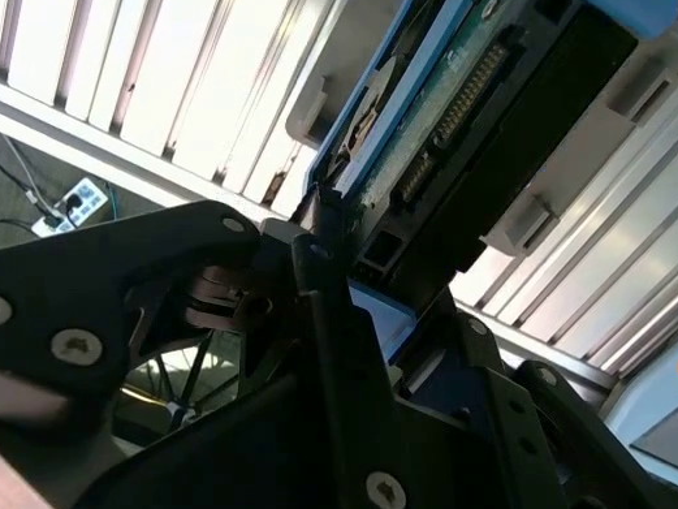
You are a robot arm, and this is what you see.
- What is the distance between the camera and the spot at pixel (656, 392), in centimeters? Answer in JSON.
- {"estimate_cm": 44.0}
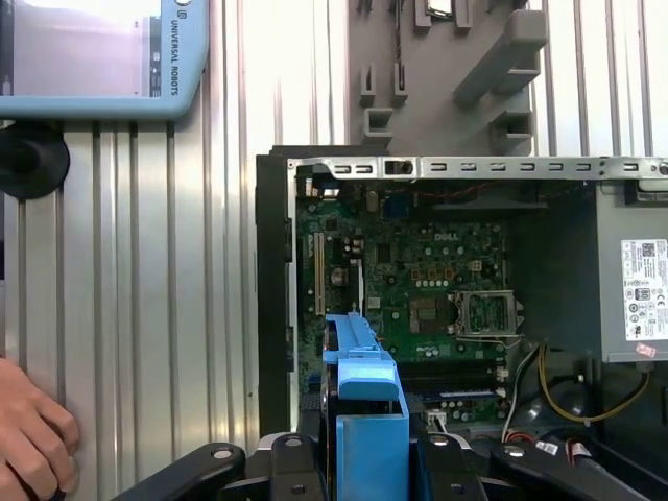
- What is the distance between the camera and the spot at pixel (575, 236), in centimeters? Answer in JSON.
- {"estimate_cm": 34.2}
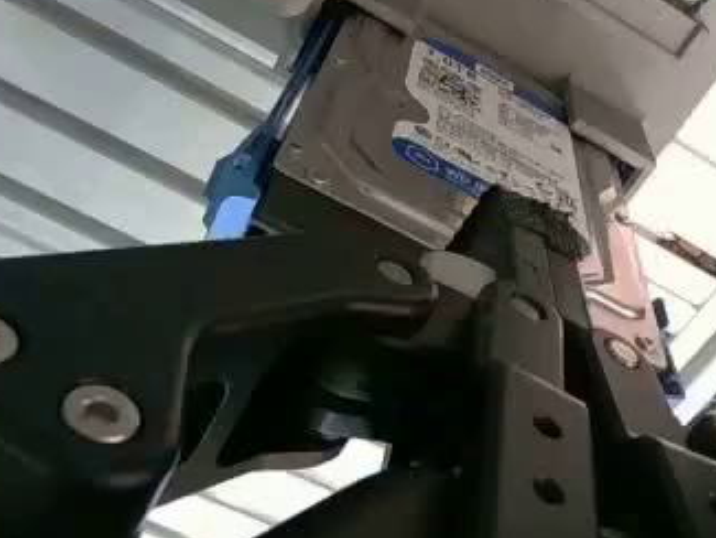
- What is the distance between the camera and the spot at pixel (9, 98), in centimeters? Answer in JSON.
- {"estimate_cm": 35.5}
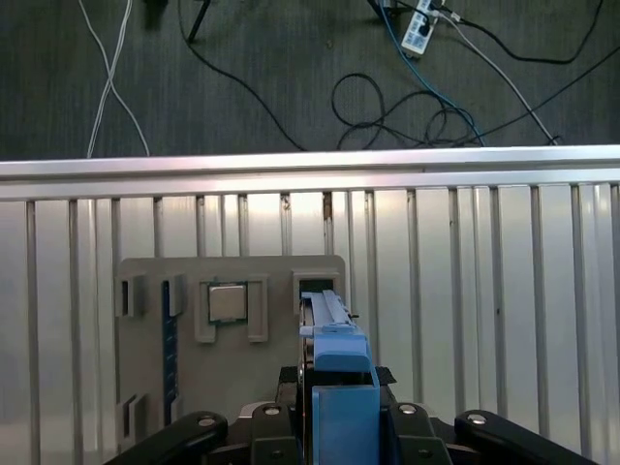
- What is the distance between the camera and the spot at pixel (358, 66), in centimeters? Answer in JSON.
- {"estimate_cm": 121.0}
